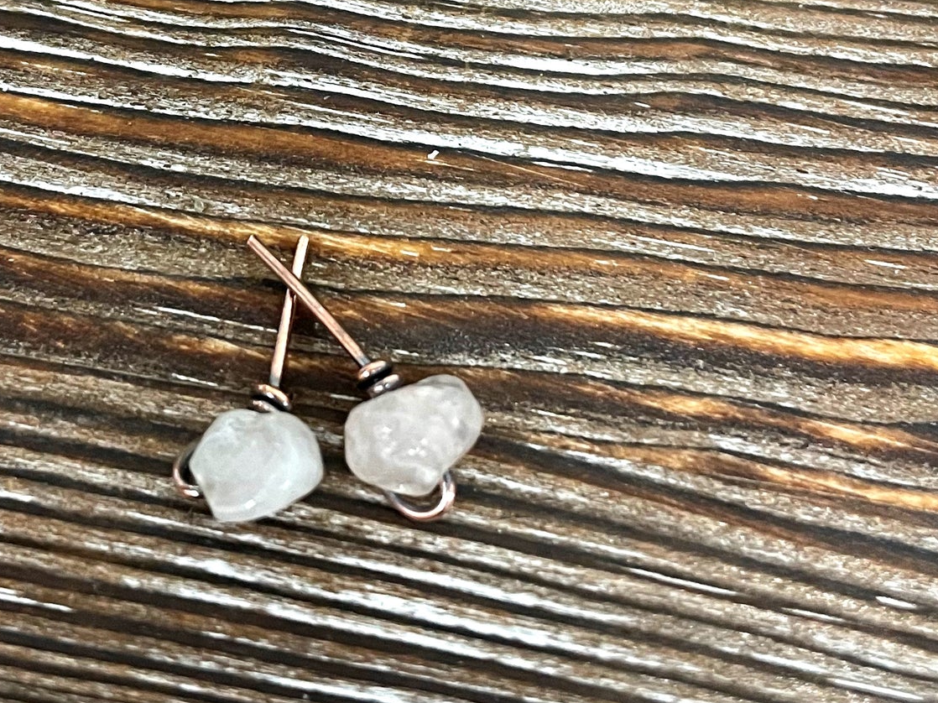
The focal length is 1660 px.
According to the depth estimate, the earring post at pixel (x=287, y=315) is 107 mm from the camera.
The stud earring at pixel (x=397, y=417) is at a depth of 102 mm.
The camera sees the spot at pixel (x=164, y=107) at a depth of 113 mm.
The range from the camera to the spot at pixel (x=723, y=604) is 102 mm.
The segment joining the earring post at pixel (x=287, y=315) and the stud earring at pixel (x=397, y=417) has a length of 11 mm.
